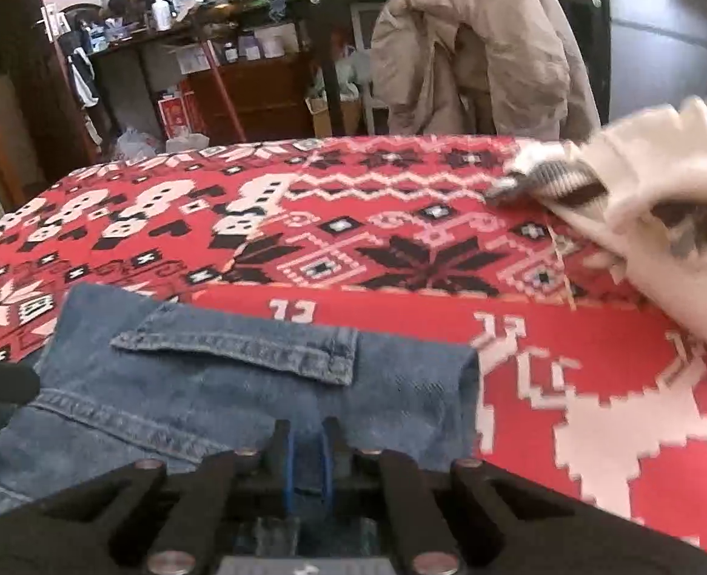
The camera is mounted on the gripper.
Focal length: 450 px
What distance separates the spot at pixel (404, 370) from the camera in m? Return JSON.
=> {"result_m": 0.171}
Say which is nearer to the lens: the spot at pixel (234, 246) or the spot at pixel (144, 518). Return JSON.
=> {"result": "spot at pixel (144, 518)"}
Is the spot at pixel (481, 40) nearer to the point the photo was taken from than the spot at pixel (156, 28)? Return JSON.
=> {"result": true}
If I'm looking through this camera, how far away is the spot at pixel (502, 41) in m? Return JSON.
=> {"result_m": 0.822}
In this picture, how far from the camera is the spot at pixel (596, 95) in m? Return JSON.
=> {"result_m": 1.223}
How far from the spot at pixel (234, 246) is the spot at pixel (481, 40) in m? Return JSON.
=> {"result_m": 0.866}
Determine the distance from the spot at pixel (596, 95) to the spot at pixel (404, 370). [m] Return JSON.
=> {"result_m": 1.469}
